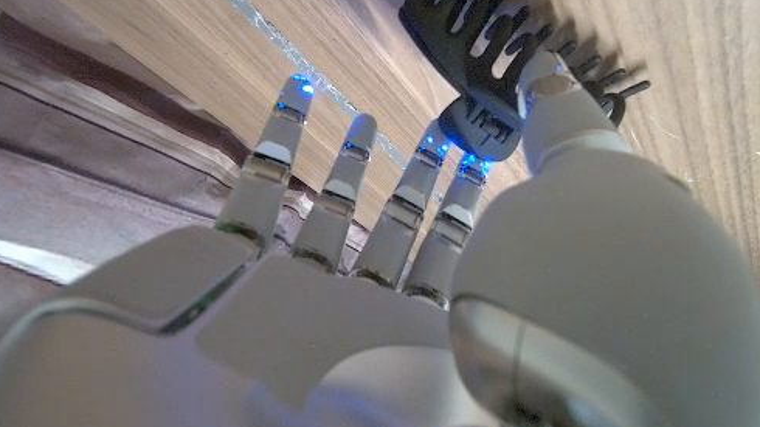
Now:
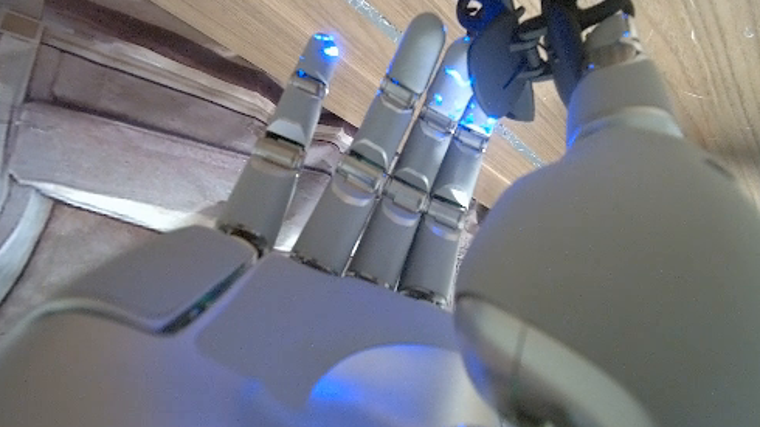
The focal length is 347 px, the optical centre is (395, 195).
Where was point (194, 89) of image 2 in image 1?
[147, 139]
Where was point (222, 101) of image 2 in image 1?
[176, 154]
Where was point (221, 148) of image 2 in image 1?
[164, 203]
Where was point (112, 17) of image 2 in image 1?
[69, 56]
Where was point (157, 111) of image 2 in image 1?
[97, 156]
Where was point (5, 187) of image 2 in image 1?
out of view
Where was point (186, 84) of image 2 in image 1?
[139, 133]
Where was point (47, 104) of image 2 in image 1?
out of view
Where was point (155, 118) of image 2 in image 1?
[94, 164]
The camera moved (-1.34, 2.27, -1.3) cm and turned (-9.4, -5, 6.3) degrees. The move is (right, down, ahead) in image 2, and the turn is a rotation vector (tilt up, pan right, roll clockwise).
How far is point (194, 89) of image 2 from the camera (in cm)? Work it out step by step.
In image 1: (147, 139)
Lens distortion: small, but non-square pixels can throw off triangulation
Estimated depth ~ 41.3 cm
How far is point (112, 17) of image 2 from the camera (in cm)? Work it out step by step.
In image 1: (69, 56)
Lens distortion: small, but non-square pixels can throw off triangulation
Estimated depth ~ 37.0 cm
